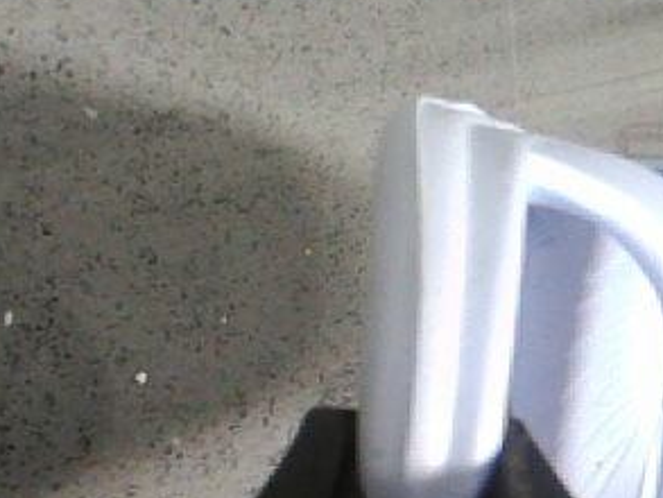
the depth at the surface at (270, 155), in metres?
0.374 m
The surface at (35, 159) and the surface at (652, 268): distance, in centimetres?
19.1 cm
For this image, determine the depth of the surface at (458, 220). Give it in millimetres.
107 mm
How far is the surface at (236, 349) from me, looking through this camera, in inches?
13.6 in
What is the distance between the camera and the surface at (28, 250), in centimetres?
28.5 cm
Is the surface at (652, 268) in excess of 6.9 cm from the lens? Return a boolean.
True
